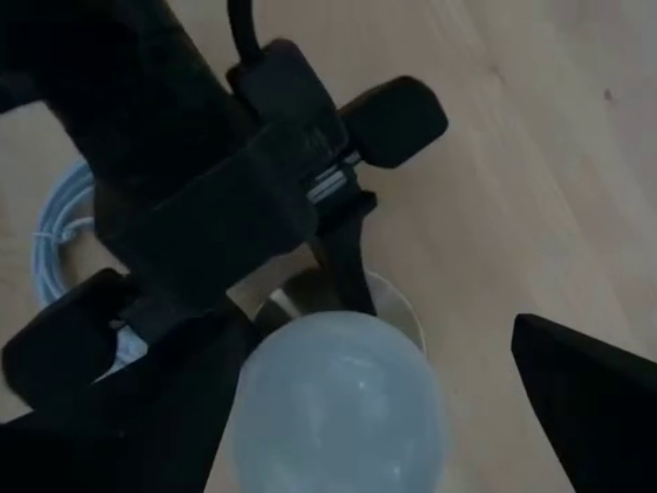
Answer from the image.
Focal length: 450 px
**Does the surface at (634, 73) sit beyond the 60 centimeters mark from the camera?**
no

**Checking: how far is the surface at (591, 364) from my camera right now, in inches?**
3.0 inches

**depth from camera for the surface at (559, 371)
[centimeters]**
8.5 centimeters

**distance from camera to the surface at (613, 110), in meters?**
0.255 meters

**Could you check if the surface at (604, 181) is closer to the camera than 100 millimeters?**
no

